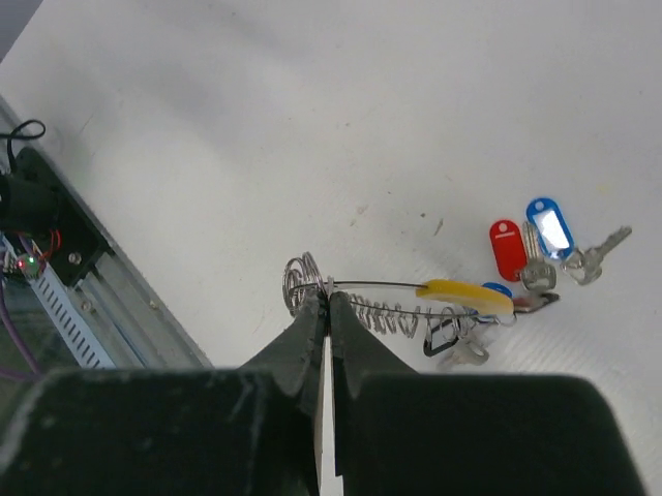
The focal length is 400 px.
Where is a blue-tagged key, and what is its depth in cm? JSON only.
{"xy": [543, 212], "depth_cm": 30.1}
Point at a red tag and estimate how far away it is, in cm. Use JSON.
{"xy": [504, 231], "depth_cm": 30.9}
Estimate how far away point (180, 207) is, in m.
0.419
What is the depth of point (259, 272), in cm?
37.8
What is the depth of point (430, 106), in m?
0.343
